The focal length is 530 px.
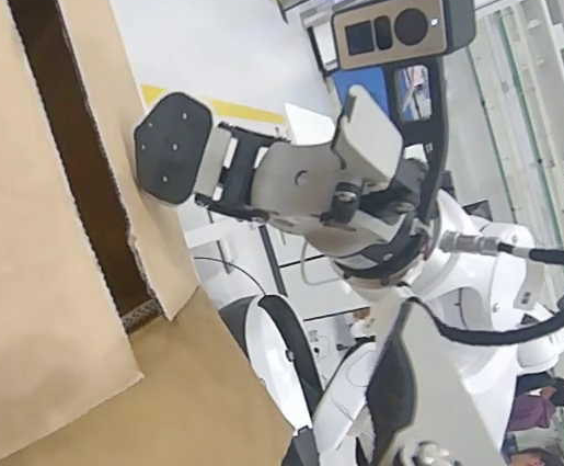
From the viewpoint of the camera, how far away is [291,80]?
513.7cm

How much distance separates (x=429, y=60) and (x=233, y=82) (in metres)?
3.396

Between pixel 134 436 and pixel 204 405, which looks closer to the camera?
pixel 134 436

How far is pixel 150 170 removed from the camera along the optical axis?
0.903 feet

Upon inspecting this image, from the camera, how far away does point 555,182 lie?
688.7 cm

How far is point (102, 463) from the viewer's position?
0.194m

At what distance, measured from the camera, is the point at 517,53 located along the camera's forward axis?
6.821m

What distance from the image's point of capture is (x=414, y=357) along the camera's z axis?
0.371ft

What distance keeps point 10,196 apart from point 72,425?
0.095 m

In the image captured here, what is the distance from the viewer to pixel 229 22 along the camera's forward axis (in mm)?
3865

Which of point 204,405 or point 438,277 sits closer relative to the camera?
point 204,405

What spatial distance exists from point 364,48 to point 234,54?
3.675 metres

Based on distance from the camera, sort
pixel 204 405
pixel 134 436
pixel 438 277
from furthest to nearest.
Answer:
pixel 438 277, pixel 204 405, pixel 134 436

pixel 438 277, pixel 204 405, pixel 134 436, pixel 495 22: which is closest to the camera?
pixel 134 436

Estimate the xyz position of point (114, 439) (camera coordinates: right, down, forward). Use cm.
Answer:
(-6.8, 8.8, 20.8)

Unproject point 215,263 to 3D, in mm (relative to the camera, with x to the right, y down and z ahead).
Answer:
(-297, 138, 2427)

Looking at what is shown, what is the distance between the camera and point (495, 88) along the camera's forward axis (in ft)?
22.964

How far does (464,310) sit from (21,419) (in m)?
0.291

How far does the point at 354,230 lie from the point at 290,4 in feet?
20.398

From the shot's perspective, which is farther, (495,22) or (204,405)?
(495,22)

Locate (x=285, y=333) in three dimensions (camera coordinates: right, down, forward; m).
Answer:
(0.016, 0.410, 2.194)

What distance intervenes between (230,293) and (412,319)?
2.366 m

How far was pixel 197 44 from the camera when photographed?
3137 mm
